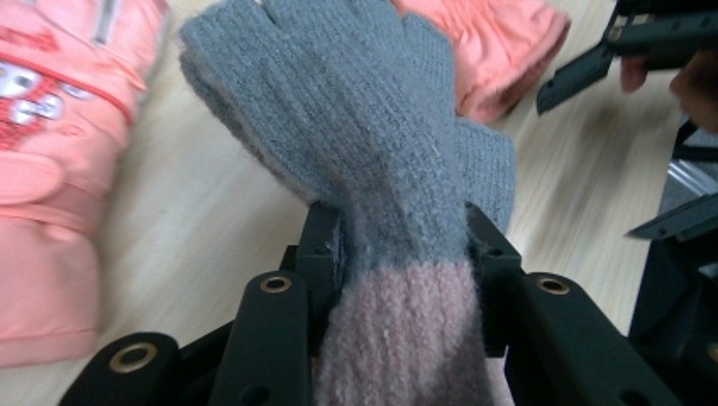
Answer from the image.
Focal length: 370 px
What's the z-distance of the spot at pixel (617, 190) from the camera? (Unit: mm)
Its depth is about 243 millimetres.
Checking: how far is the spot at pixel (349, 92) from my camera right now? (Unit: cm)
Its depth is about 8.9 centimetres.
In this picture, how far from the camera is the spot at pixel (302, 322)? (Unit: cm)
Estimated at 6.2 centimetres.
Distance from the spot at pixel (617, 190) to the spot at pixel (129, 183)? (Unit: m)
Best guess: 0.288 metres.
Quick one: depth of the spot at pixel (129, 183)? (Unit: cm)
17.1 centimetres, roughly.
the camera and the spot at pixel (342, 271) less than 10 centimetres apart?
Yes.
